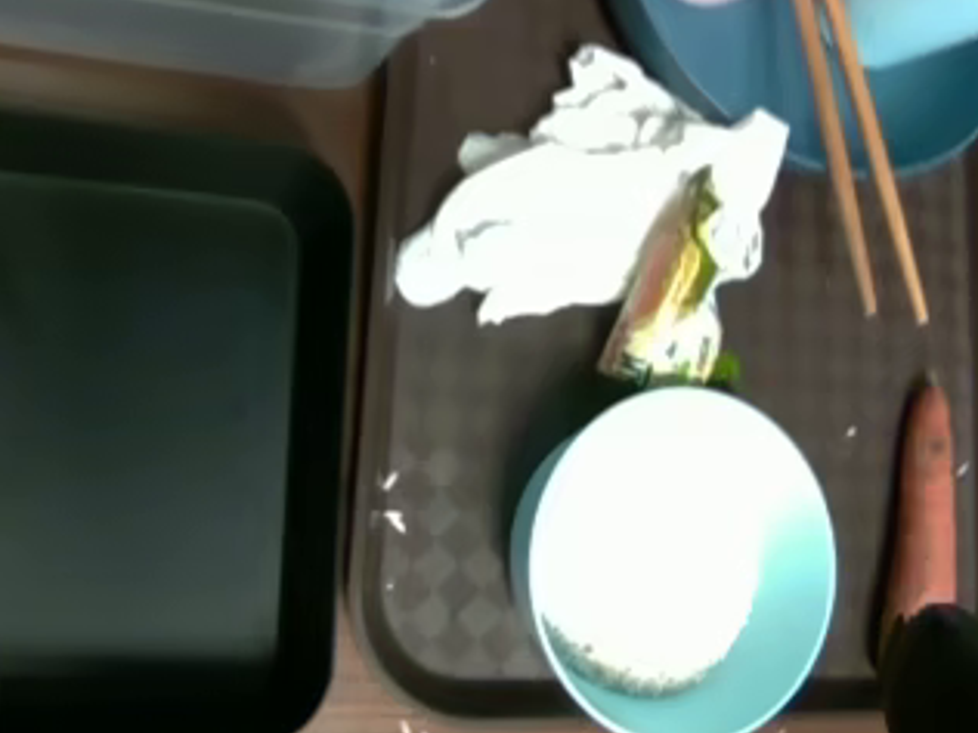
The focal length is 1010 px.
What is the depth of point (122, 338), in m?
0.34
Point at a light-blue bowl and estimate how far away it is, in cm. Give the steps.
Pixel: (666, 422)
Edges: (580, 434), (785, 707)
Apparent span = √((785 - 580)² + (707 - 434)²) = 341 px
Real span ≈ 11.7 cm
Depth = focal length · real span / apparent span = 1010 · 11.7 / 341 = 34.7 cm
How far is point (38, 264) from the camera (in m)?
0.33
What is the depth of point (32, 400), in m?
0.32
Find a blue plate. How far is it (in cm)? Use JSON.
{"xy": [722, 51], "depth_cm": 43.1}
